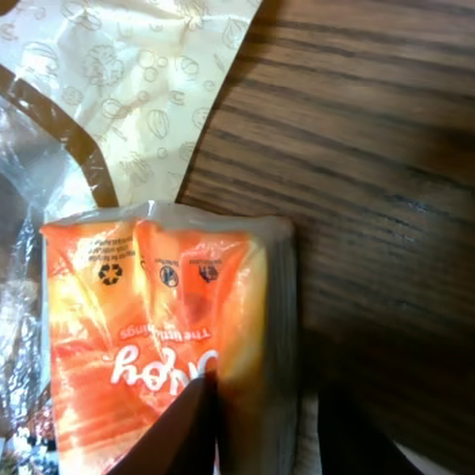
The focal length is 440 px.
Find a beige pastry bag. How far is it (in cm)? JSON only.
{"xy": [121, 129], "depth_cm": 9.6}
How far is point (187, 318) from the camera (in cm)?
8.7
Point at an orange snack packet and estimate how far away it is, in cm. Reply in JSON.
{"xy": [157, 322], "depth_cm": 9.0}
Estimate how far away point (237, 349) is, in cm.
8.2
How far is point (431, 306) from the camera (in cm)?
8.8
